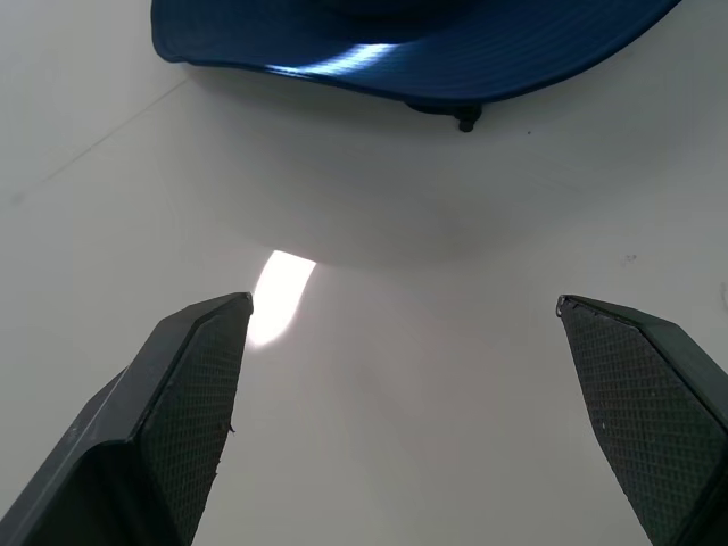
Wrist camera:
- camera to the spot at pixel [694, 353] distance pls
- 0.069 meters
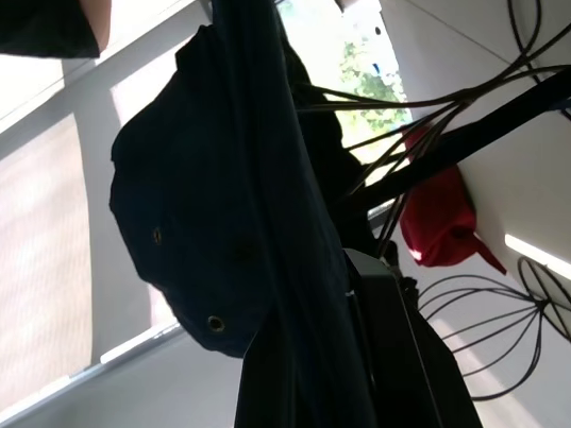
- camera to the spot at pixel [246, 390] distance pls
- 0.066 meters
